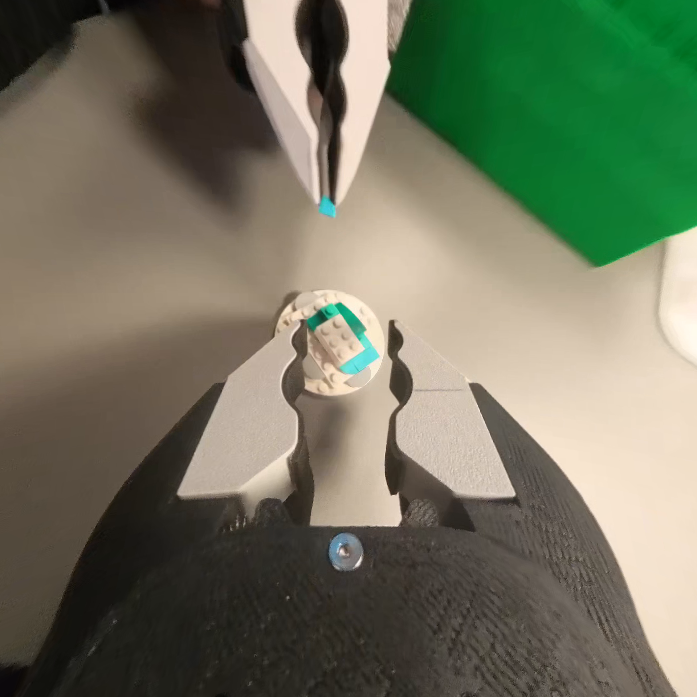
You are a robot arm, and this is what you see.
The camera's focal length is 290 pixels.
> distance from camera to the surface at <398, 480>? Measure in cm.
7.4 centimeters
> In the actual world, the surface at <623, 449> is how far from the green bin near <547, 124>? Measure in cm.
21.9 centimeters
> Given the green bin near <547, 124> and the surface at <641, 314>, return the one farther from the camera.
The surface at <641, 314>
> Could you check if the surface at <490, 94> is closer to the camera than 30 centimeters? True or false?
True
